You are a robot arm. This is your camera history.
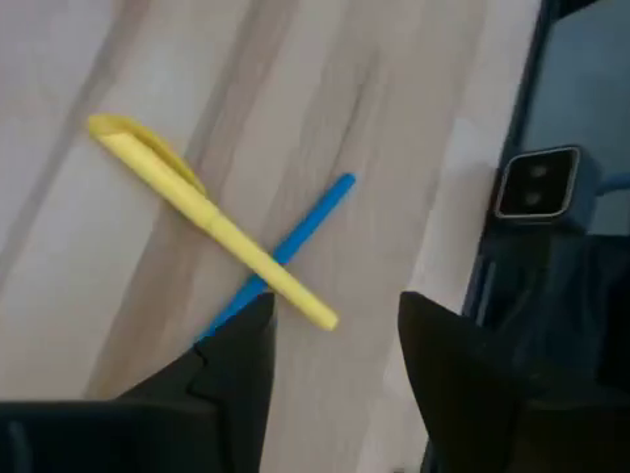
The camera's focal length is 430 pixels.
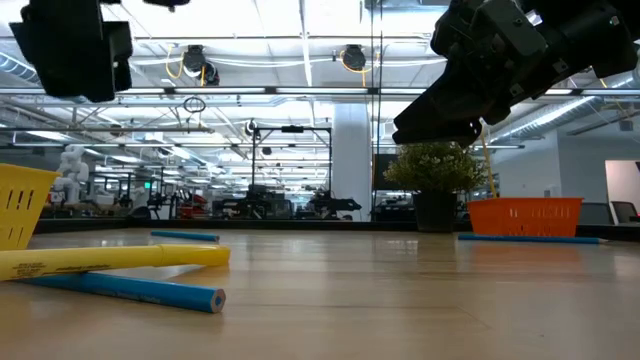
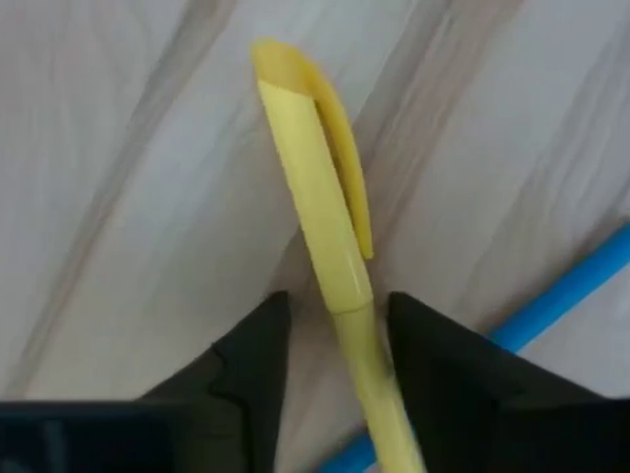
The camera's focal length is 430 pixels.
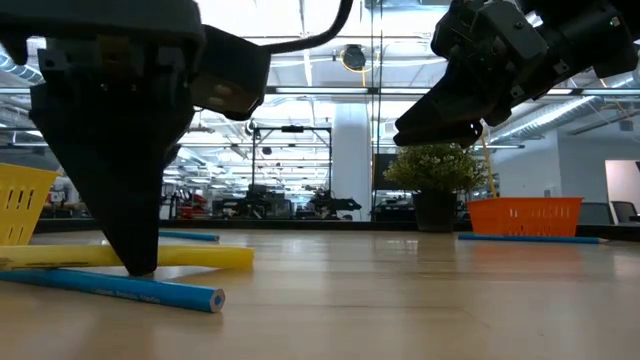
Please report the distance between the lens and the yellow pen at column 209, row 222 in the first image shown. Close to 184 millimeters.
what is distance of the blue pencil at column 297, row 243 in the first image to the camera It's roughly 218 millimeters from the lens.
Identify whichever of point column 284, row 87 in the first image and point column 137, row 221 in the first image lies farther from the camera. Looks like point column 284, row 87 in the first image.
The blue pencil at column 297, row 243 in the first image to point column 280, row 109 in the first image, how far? approx 71 millimeters
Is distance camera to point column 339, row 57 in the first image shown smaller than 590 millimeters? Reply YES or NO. YES
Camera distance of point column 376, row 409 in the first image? Somewhere near 238 millimeters.
